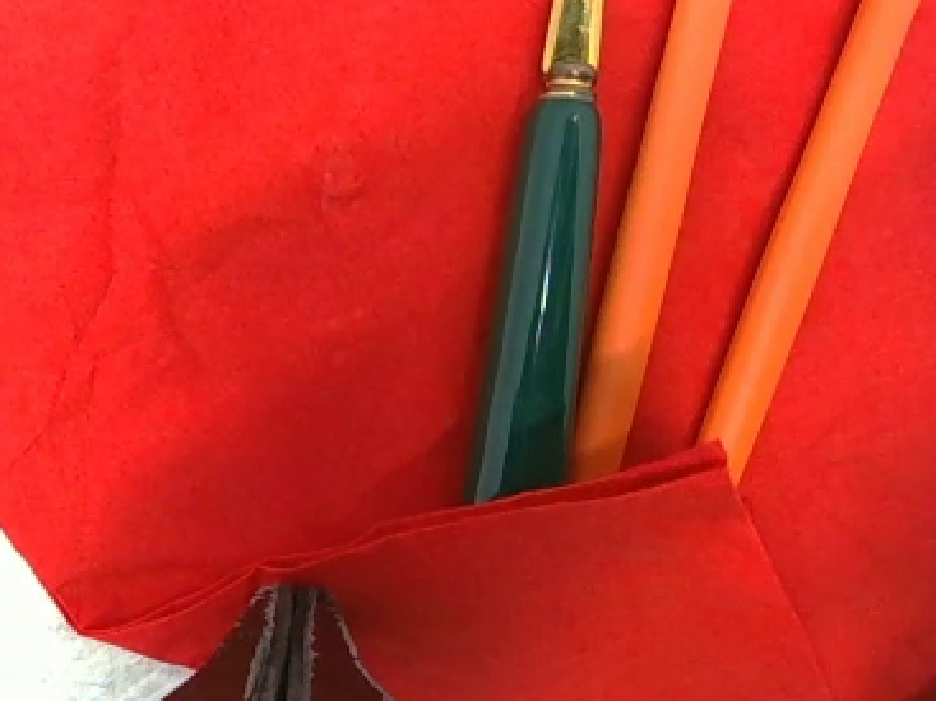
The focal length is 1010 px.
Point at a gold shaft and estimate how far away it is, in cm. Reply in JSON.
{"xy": [577, 8], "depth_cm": 13.6}
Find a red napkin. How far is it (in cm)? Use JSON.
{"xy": [141, 151], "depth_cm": 13.6}
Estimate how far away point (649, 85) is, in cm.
14.2
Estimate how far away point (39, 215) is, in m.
0.135
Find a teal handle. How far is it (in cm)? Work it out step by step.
Pixel: (531, 386)
Edge pixels: (499, 294), (585, 304)
Size in the image = √((585 − 499)² + (304 − 294)²) = 87 px
Physical size ≈ 1.2 cm
Depth = focal length × physical size / size in the image = 1010 × 1.2 / 87 = 13.9 cm
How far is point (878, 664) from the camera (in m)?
0.163
